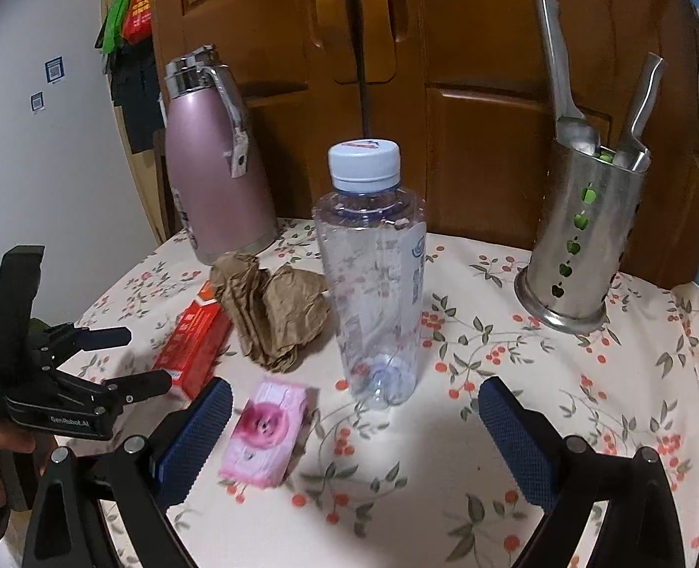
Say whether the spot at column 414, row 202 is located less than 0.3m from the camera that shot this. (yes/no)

yes

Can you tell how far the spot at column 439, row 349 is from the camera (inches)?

10.0in

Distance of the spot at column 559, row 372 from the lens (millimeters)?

214mm

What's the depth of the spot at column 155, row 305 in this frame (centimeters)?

35.1cm

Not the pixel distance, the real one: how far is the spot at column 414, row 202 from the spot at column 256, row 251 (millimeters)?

317mm

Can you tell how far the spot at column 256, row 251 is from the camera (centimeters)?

41.5cm

